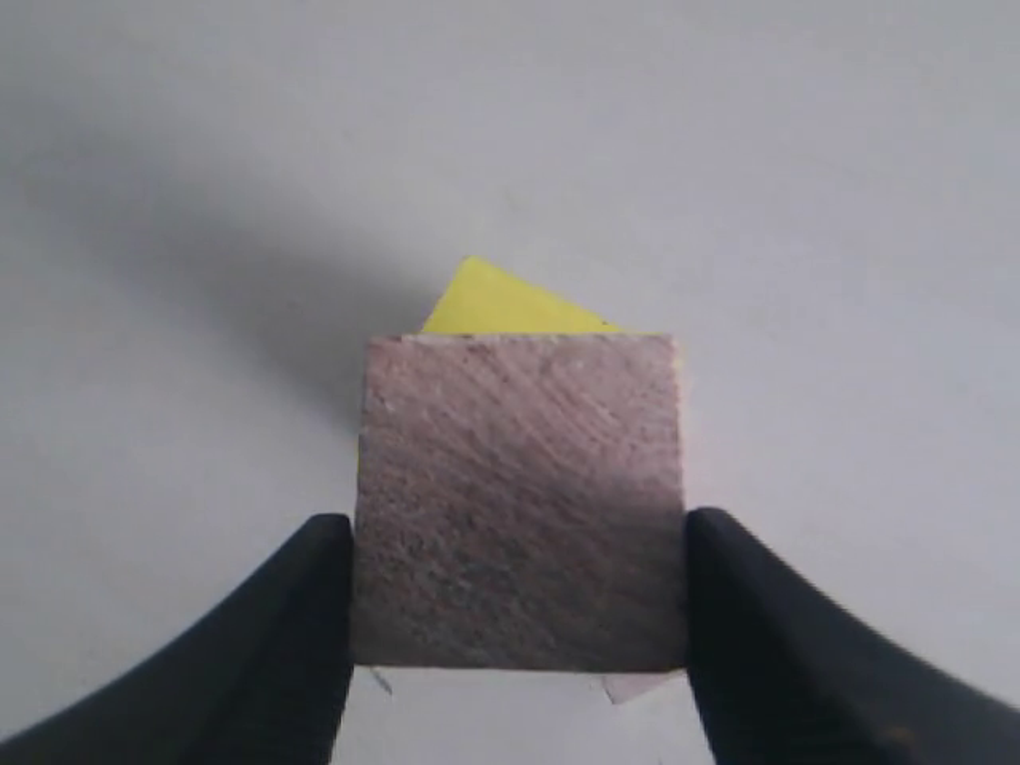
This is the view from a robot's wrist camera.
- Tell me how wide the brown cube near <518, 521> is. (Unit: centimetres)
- 4.6 cm
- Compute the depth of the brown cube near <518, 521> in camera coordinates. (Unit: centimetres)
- 11.1 cm
